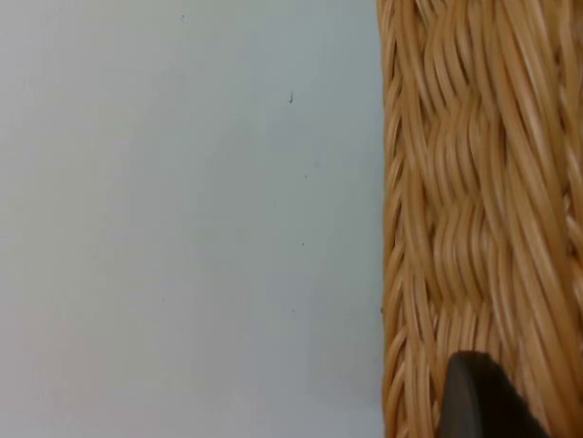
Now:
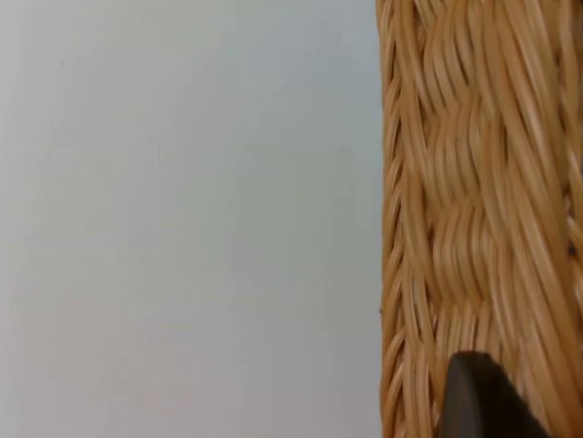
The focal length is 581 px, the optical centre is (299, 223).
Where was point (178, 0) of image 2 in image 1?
out of view
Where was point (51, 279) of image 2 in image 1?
out of view
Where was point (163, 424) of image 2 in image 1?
out of view
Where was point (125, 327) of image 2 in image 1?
out of view
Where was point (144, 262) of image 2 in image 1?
out of view
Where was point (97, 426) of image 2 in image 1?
out of view
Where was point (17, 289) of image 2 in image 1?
out of view
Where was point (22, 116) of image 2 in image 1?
out of view
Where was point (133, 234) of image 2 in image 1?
out of view
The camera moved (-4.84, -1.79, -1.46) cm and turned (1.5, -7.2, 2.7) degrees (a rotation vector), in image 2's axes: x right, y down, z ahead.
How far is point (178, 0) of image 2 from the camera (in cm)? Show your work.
In image 1: out of view, so can't triangulate
Depth: about 28.5 cm
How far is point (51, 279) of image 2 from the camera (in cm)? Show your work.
In image 1: out of view, so can't triangulate
Depth: about 23.3 cm
